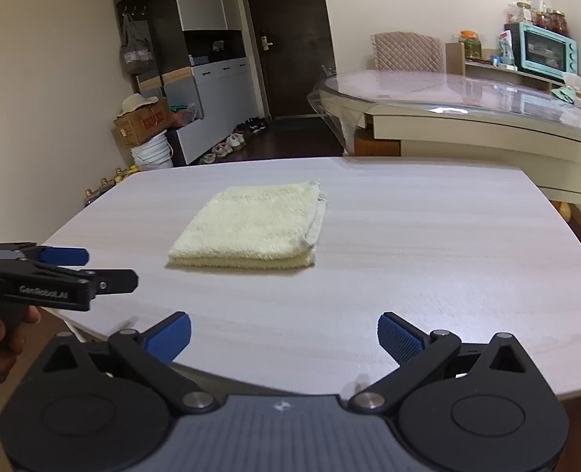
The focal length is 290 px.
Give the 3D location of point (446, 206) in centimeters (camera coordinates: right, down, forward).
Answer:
(18.0, -3.6, 30.1)

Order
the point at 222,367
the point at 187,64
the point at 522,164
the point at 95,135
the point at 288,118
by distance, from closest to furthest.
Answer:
1. the point at 222,367
2. the point at 522,164
3. the point at 95,135
4. the point at 187,64
5. the point at 288,118

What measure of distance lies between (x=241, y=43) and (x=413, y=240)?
350.6 centimetres

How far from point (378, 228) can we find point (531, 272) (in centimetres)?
16.3

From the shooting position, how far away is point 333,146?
2.367 metres

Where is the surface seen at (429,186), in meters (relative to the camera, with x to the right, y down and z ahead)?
(0.182, -0.066, 0.347)

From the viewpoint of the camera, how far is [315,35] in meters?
2.705

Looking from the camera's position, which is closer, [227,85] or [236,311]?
[236,311]

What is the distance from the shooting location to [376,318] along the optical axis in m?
0.196

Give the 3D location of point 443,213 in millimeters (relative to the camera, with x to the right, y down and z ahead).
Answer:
(170, -27, 292)

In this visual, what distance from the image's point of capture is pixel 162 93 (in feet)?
7.210

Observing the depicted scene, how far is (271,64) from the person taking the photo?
3070 mm

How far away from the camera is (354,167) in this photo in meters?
0.424

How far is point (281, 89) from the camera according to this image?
3.220 meters

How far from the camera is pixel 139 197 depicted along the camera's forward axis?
1.532 ft

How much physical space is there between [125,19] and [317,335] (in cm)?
263.9

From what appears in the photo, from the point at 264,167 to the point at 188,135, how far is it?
2028 millimetres

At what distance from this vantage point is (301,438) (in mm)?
44

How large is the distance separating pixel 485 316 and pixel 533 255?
0.108 meters

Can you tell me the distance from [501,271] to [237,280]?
0.237 m

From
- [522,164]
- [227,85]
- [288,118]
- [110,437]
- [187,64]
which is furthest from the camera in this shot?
[288,118]

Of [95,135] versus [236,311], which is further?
[95,135]

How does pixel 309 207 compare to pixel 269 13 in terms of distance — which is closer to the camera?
pixel 309 207
